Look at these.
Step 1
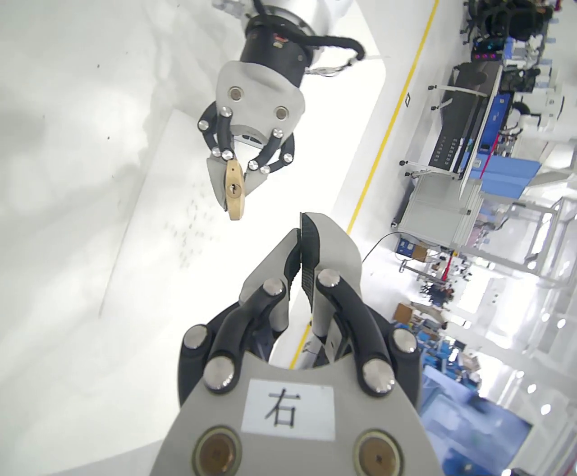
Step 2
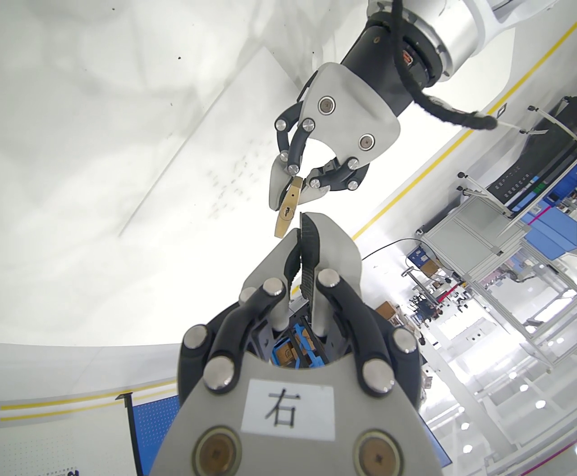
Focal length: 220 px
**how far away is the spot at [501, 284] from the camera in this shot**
266.6 cm

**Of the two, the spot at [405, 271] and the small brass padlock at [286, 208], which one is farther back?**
The spot at [405, 271]

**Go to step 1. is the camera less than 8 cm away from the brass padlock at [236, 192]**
No

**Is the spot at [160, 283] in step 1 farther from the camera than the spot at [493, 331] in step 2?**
No

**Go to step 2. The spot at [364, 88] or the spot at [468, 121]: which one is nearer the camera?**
The spot at [468, 121]

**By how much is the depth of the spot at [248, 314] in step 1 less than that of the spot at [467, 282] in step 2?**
248.3 cm

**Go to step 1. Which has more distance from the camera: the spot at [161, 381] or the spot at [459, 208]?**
The spot at [459, 208]

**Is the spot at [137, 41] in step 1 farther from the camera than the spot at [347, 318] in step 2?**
Yes

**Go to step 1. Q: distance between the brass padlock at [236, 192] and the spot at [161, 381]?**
41.7 cm

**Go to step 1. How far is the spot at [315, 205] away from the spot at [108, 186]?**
39.7 cm

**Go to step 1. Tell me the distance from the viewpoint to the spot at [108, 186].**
24.2 cm

